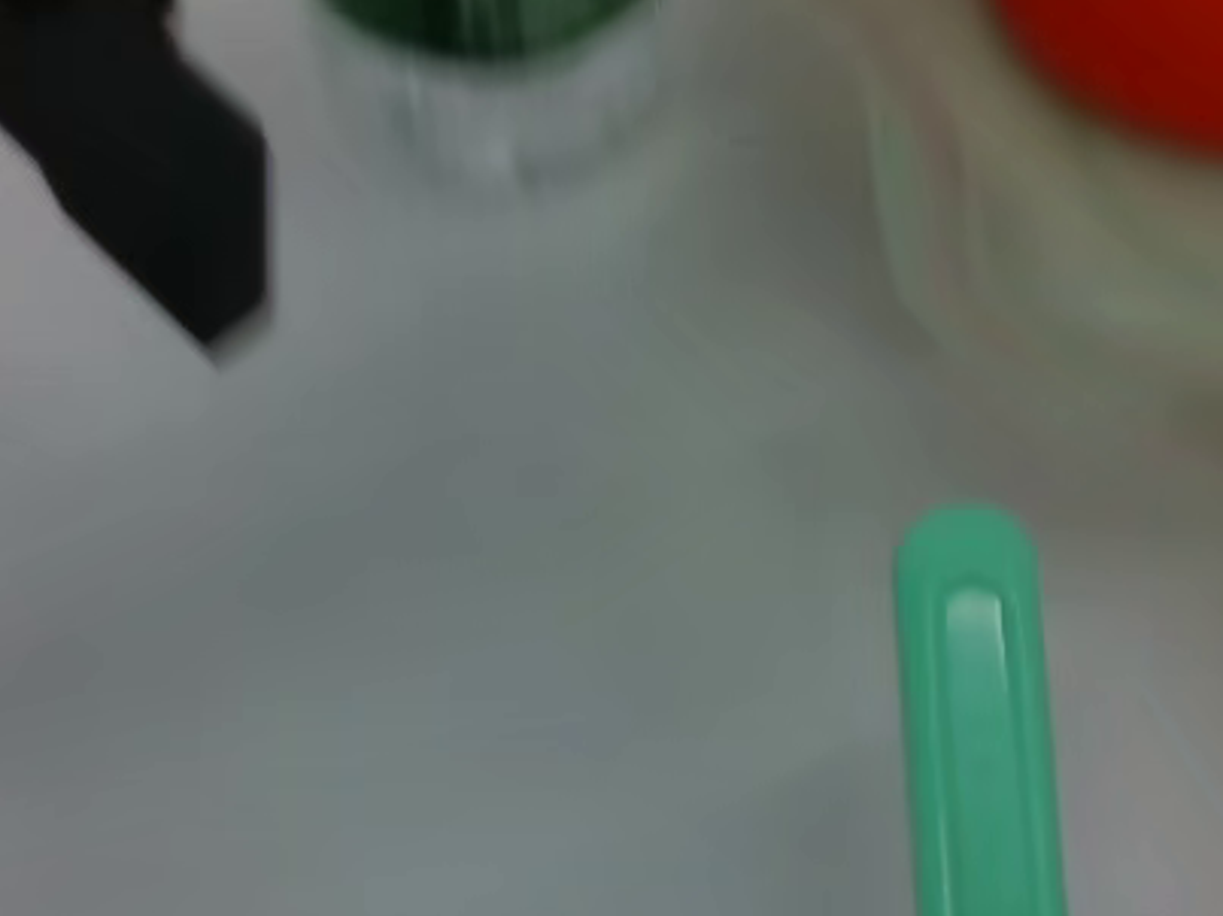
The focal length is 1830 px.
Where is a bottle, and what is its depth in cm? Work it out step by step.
Pixel: (493, 37)
Endpoints: (332, 51), (660, 51)
Size in pixels = 660 - 332 = 328 px
Physical size ≈ 5.1 cm
Distance from the camera = focal length · physical size / size in pixels = 1830 · 5.1 / 328 = 28.5 cm
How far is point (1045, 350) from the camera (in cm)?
28.9
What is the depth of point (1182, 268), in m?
0.291
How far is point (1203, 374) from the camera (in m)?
0.285
